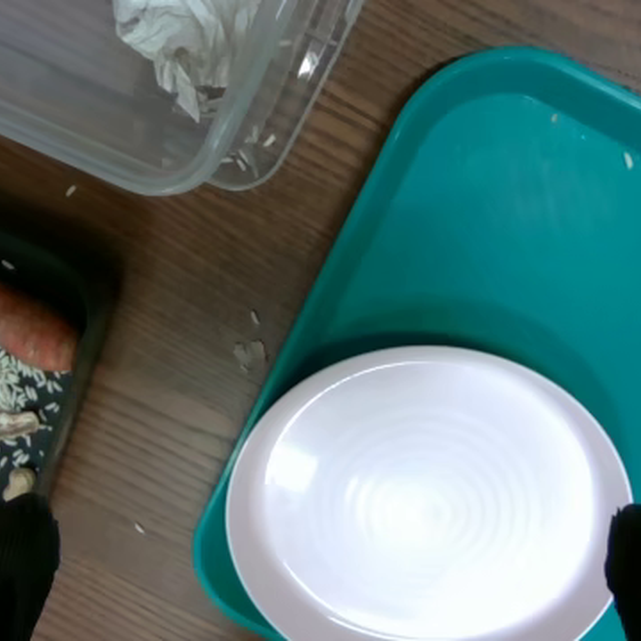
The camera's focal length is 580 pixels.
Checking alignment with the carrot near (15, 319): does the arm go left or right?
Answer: left
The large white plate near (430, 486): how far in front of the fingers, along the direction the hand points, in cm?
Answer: 15.0 cm
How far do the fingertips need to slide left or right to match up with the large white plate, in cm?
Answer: right 4.7 cm
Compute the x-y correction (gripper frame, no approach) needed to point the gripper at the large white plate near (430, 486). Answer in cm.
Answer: right 4.7 cm / down 12.6 cm
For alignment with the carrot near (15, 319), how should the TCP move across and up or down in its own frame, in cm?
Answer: left 13.9 cm / down 3.7 cm
